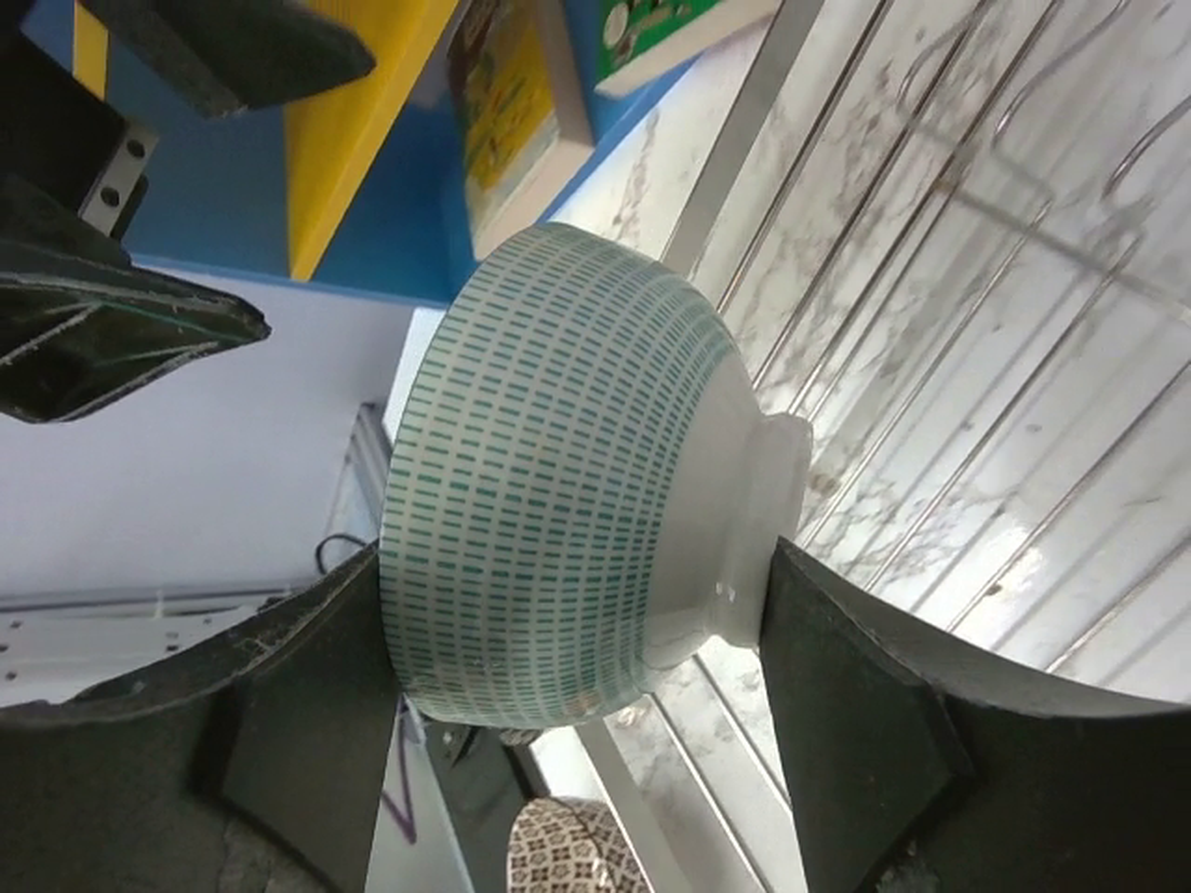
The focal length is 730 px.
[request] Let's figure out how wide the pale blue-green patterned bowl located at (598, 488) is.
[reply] My estimate is 6.9 cm.
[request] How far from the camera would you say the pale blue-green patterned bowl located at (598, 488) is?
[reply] Maybe 11.7 cm.
